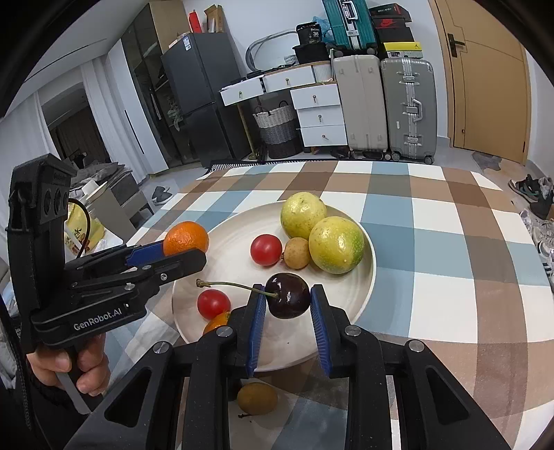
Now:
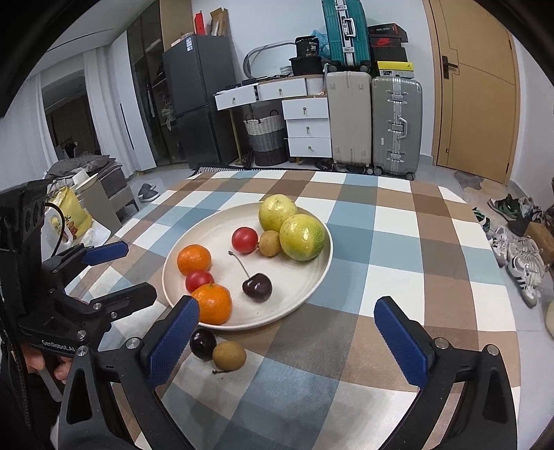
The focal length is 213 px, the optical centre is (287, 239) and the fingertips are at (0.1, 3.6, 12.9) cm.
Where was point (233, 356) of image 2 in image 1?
[261, 398]
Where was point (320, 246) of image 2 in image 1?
[360, 256]
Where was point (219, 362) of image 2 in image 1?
[245, 406]
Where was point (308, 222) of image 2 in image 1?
[344, 227]
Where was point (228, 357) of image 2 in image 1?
[256, 399]
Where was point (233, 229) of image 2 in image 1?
[251, 236]
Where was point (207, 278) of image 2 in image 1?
[222, 301]
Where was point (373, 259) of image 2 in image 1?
[418, 264]
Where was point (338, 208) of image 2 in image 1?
[370, 202]
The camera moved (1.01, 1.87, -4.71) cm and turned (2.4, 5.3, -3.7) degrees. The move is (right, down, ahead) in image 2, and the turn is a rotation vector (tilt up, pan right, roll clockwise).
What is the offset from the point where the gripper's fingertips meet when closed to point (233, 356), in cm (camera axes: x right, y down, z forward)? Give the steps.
Same point in image 1: (261, 398)
Lens distortion: too large to triangulate
Depth by eye ≈ 15.6 cm
Right of the camera ≈ -4.6 cm
Down from the camera ≈ 9.9 cm
Offset = (right, down, depth) - fingertips = (-4.6, 9.9, 15.6) - (0.1, 3.6, 12.9) = (-4.7, 6.3, 2.7) cm
Between the fingers? no
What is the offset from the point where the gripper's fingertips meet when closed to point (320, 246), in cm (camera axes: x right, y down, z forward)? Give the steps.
Same point in image 1: (360, 256)
Lens distortion: small
Without the rotation = (360, 256) rotated by (-2.4, -5.3, 3.7) degrees = (337, 268)
Parallax in y = 268 - 246 = 22 px
Pixels from centre = 268 - 239 = 29 px
Depth = (focal length * move down - pixels from centre * move ahead) / parallax = (213 * 1.87 - 29 * (-4.71)) / 22 = (398.31 - (-136.59)) / 22 = 534.9 / 22 = 24.3 cm
Right of the camera = (x - centre x) * depth / focal length = (320 - 287) * 24.3 / 213 = 3.8 cm
Down from the camera = (y - centre y) * depth / focal length = (246 - 239) * 24.3 / 213 = 0.8 cm
Offset = (right, down, depth) - fingertips = (3.8, 0.8, 24.3) - (0.1, 3.6, 12.9) = (3.7, -2.8, 11.4) cm
Between the fingers? no
